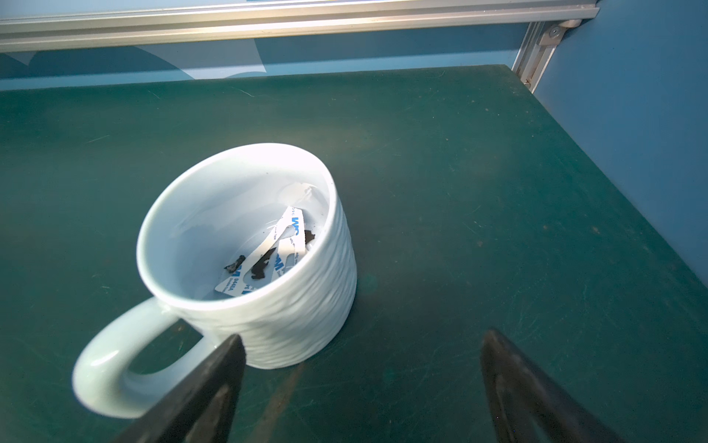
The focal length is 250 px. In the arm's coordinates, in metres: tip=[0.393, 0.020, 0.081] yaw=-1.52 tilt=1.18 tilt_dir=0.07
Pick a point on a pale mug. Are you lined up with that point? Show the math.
Pale mug: pixel (215, 213)
Where the gripper would land if lowered vertically: (356, 378)
Error right in the picture ~ -0.085 m
Error up in the picture ~ 0.073 m
Picture right, in the arm's axes = (cos(yaw), sin(yaw)) = (cos(-1.52), sin(-1.52)) = (0.051, -0.999)
Picture up, in the arm's axes = (-sin(yaw), cos(yaw)) = (0.999, 0.051)
Move = error right * picture right + error up * picture up = -0.085 * (0.051, -0.999) + 0.073 * (0.999, 0.051) = (0.069, 0.089) m
Goal = tip + move = (0.393, 0.020) + (0.069, 0.089) = (0.462, 0.109) m
Length of the move = sqrt(0.069**2 + 0.089**2) = 0.113 m
Lined up (within 0.02 m)? 0.113 >= 0.02, so no
